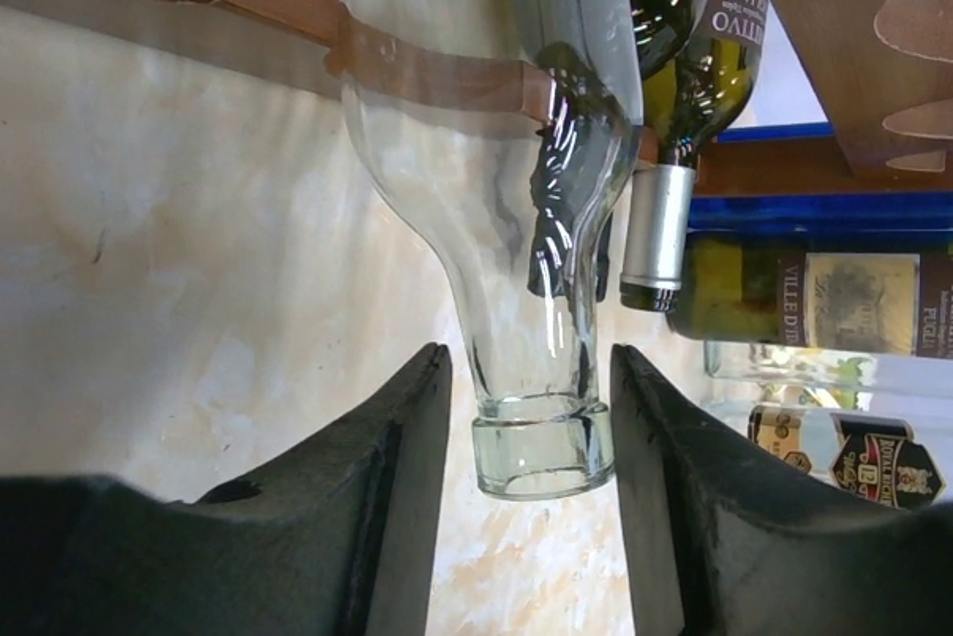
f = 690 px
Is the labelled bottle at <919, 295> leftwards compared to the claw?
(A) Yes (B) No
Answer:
(B)
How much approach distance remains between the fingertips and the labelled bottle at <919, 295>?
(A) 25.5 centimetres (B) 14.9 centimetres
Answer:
(B)
